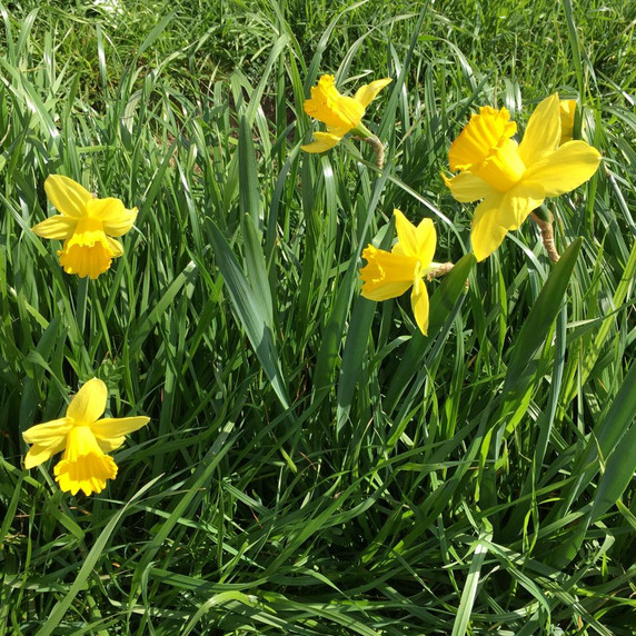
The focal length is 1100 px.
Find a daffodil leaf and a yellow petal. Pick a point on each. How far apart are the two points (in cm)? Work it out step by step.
Daffodil leaf: pixel (539, 321), depth: about 62.2 cm
Yellow petal: pixel (565, 168), depth: about 58.8 cm
Gap in the image plane: about 8.2 cm
Depth gap = 62.2 - 58.8 = 3.4 cm
Total distance = sqrt(gap in the image plane^2 + depth gap^2) = sqrt(8.2^2 + 3.4^2) = 8.9 cm
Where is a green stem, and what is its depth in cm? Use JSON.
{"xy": [81, 304], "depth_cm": 74.1}
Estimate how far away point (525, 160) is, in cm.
60.6
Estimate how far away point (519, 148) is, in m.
0.606
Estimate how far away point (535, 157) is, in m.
0.603
